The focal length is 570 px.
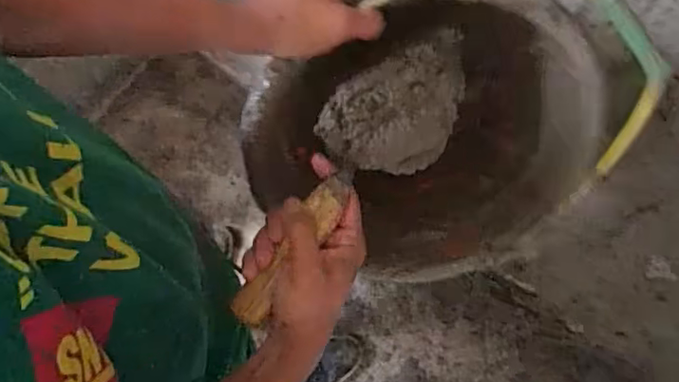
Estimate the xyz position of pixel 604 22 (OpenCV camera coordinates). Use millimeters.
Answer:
(236, -150, 510)

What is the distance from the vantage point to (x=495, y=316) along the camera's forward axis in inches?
52.28

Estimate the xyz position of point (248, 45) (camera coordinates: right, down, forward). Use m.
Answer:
(-0.064, -0.102, 0.401)

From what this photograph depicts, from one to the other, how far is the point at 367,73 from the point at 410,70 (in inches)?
1.30

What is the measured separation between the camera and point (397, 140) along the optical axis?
1.470 feet

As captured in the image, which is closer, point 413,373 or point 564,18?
point 564,18

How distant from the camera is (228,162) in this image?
1435 mm

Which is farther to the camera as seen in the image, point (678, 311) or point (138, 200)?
point (678, 311)

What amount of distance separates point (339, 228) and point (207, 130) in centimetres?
108.4

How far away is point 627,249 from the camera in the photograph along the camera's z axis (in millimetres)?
823

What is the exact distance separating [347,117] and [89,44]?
0.628 feet

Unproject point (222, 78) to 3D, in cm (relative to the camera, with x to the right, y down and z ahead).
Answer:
(-30.0, -28.9, 146.8)

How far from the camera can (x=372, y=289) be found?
4.453 ft

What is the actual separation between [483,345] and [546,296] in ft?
0.589

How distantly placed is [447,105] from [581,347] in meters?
1.039

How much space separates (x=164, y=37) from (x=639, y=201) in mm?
593

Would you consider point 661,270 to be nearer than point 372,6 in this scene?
No

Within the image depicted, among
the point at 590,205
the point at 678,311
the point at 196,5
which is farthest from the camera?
the point at 678,311

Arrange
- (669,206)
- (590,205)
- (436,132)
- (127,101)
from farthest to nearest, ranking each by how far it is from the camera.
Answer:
(127,101) > (590,205) > (669,206) > (436,132)

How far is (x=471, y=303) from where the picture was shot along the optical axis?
1345 mm

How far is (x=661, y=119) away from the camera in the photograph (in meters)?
0.558

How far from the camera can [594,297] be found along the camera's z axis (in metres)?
1.088

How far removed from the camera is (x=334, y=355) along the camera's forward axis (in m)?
1.287
